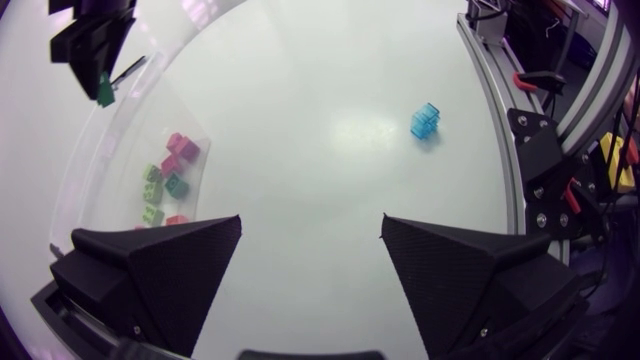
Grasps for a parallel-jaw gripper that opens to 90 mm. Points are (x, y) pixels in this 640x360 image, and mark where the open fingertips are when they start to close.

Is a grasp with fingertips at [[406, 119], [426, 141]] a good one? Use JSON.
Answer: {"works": true}

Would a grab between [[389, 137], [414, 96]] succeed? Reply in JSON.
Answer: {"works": false, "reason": "misses"}

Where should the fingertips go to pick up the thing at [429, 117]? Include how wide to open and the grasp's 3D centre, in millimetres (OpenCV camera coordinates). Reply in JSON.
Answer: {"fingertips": [[410, 108], [440, 143]], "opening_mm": 64, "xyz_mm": [143, -48, 255]}

